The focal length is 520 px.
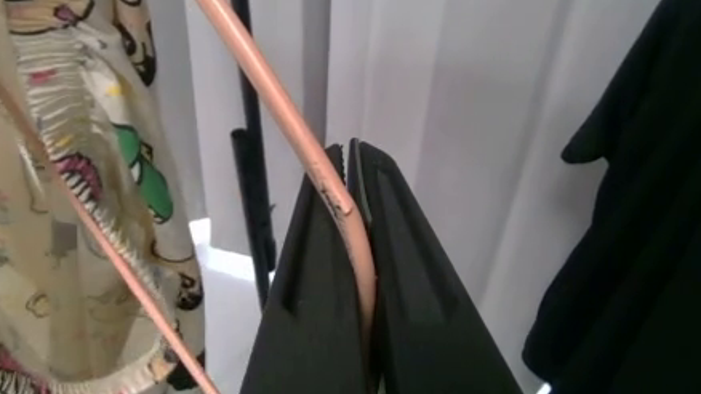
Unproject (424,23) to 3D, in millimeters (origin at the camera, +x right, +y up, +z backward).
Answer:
(112, 263, -781)

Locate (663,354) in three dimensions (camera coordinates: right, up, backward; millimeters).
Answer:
(287, -145, -506)

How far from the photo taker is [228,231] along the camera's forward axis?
141.7 centimetres

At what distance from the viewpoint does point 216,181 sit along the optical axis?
1348 millimetres

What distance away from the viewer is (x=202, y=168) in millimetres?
1350

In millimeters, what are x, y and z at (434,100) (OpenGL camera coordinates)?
(133, 155, -834)

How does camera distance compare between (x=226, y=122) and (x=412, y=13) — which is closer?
(x=412, y=13)

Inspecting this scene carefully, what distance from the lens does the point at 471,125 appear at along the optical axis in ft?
2.71

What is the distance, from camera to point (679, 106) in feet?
1.60

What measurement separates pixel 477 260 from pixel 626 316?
39.5 centimetres

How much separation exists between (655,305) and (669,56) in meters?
0.23

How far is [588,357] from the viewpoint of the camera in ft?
2.11

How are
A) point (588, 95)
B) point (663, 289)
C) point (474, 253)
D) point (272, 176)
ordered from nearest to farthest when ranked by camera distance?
1. point (663, 289)
2. point (588, 95)
3. point (474, 253)
4. point (272, 176)

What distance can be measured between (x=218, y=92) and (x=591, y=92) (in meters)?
0.76

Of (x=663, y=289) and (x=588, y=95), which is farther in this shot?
(x=588, y=95)

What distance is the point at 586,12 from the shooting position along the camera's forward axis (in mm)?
665

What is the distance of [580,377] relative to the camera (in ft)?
2.17

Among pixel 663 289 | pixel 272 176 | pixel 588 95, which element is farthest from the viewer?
pixel 272 176

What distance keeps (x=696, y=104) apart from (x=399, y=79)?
46.7cm

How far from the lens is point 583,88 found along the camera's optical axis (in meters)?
0.72

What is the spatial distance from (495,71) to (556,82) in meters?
0.08

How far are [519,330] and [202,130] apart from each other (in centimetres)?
83.3

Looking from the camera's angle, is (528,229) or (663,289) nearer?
(663,289)
